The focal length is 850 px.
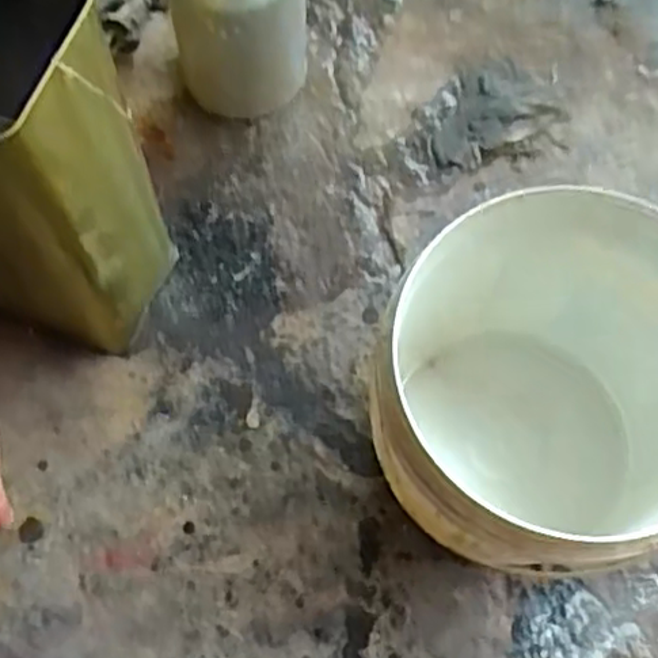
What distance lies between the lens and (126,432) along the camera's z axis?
61.3cm

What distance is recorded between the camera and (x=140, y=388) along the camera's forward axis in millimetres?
626

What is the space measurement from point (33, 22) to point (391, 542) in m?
0.388

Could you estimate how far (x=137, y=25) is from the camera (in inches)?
28.95

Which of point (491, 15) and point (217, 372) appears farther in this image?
point (491, 15)

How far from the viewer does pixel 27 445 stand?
607mm

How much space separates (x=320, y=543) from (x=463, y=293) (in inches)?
7.85

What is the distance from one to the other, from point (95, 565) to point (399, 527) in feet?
0.705

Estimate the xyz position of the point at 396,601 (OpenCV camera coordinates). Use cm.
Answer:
(4.7, 19.1, 57.1)

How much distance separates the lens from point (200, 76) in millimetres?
700

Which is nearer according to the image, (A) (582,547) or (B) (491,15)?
(A) (582,547)

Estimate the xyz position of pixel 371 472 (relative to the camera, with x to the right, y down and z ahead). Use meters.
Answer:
(0.030, 0.106, 0.607)

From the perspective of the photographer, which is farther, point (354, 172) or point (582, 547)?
point (354, 172)

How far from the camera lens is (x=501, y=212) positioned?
1.615 ft

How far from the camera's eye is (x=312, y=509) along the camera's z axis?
59.6 cm

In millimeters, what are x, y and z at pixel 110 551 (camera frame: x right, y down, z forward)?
(-154, 158, 580)

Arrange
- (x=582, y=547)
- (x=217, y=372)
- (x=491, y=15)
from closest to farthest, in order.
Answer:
(x=582, y=547)
(x=217, y=372)
(x=491, y=15)

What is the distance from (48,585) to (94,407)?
0.131 meters

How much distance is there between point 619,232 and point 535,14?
0.333 m

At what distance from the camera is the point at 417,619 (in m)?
0.567

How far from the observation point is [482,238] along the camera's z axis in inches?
19.95

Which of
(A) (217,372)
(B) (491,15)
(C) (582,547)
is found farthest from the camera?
(B) (491,15)

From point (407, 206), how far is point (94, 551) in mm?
352
